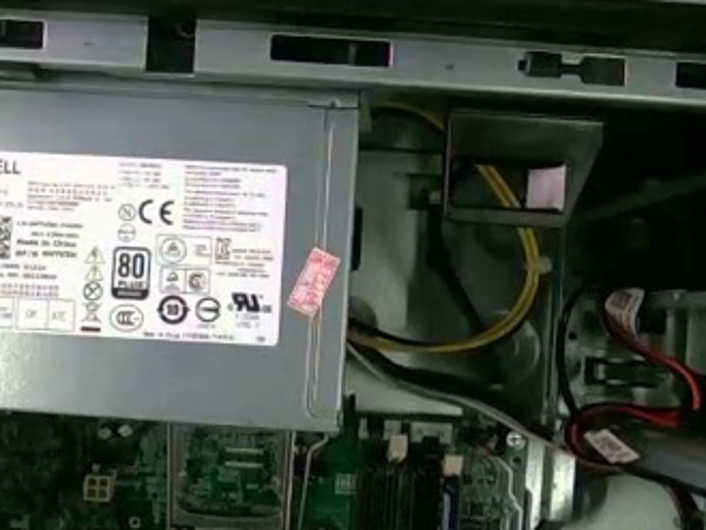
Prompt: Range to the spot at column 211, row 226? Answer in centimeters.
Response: 19.9 cm

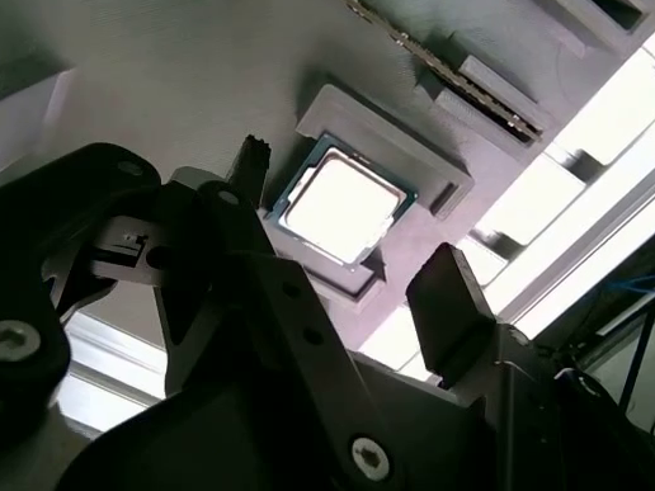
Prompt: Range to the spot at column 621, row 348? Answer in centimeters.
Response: 117.2 cm

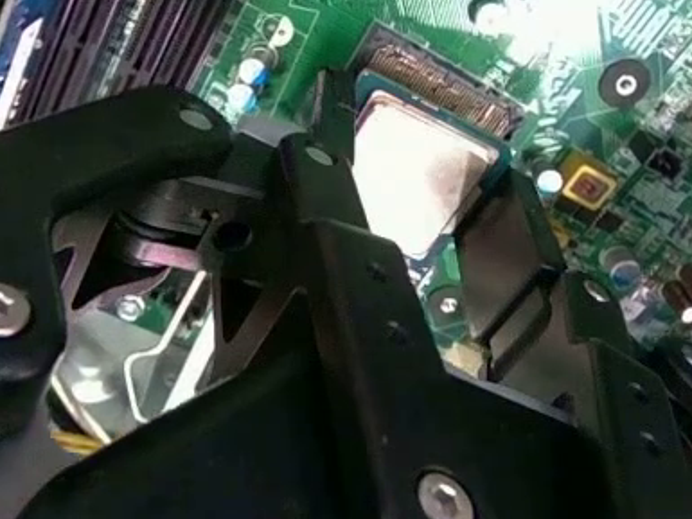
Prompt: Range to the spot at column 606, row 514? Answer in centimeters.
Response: 7.9 cm

